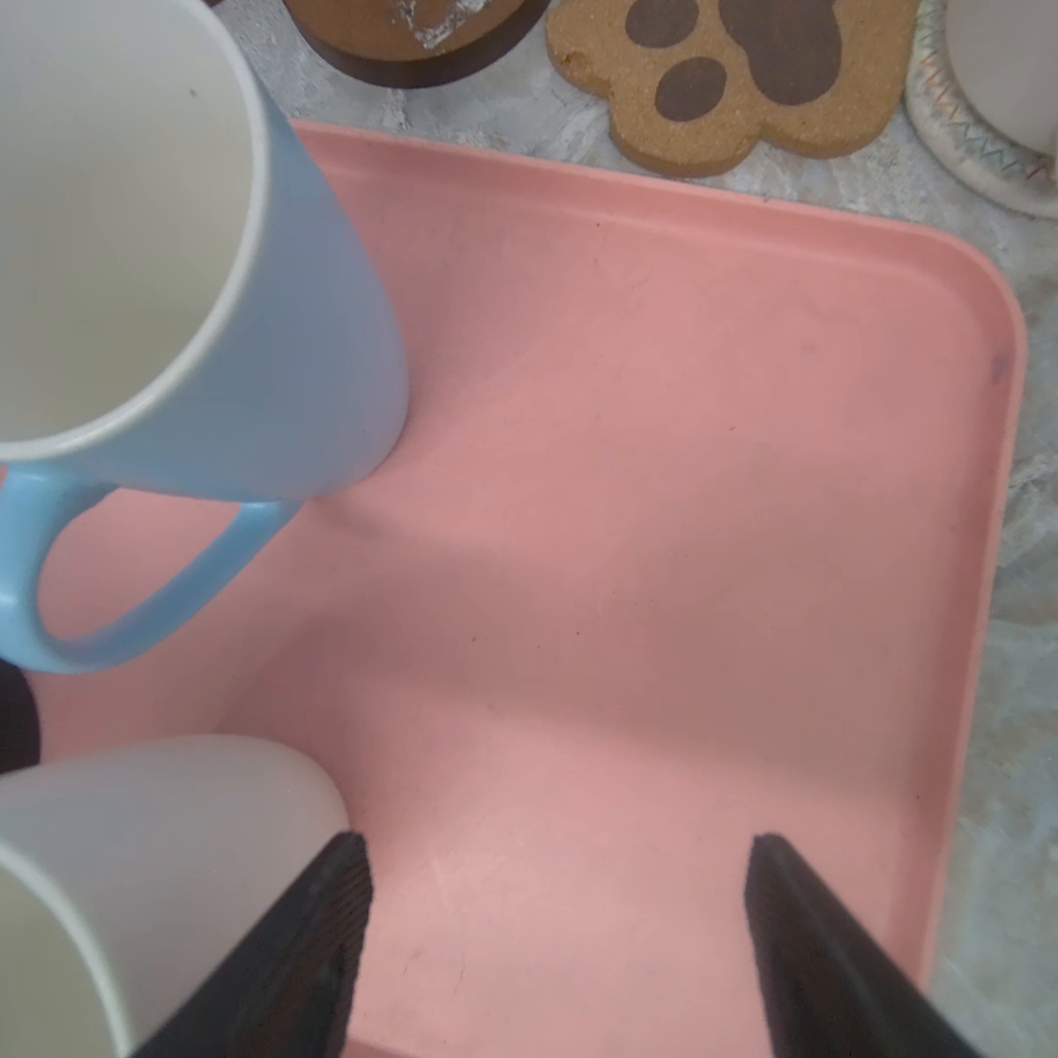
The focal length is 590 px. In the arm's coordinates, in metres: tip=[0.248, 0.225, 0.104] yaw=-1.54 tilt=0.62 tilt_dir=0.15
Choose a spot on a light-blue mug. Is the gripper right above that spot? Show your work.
Light-blue mug: at (100, 292)
Spot straight below the gripper: (593, 750)
Gap right in the picture ≈ -0.119 m
Gap up in the picture ≈ 0.112 m
Picture right, in the arm's axes = (cos(yaw), sin(yaw)) = (cos(-1.54), sin(-1.54)) = (0.031, -1.000)
Picture up, in the arm's axes = (-sin(yaw), cos(yaw)) = (1.000, 0.031)
Move = gap right × picture right + gap up × picture up = -0.119 × (0.031, -1.000) + 0.112 × (1.000, 0.031) = (0.108, 0.122) m
New position = tip + move = (0.248, 0.225) + (0.108, 0.122) = (0.356, 0.347) m
Length of the move = √(0.108² + 0.122²) = 0.163 m
Lined up (within 0.02 m)? 0.163 ≥ 0.02, so no
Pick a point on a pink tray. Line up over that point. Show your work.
Pink tray: at (611, 644)
Spot straight below the gripper: (593, 750)
Gap right in the picture ≈ 0.006 m
Gap up in the picture ≈ 0.030 m
Picture right, in the arm's axes = (cos(yaw), sin(yaw)) = (cos(-1.54), sin(-1.54)) = (0.031, -1.000)
Picture up, in the arm's axes = (-sin(yaw), cos(yaw)) = (1.000, 0.031)
Move = gap right × picture right + gap up × picture up = 0.006 × (0.031, -1.000) + 0.030 × (1.000, 0.031) = (0.030, -0.005) m
New position = tip + move = (0.248, 0.225) + (0.030, -0.005) = (0.278, 0.220) m
Length of the move = √(0.030² + (-0.005)²) = 0.030 m
Lined up before moving (within 0.02 m)? 0.030 ≥ 0.02, so no
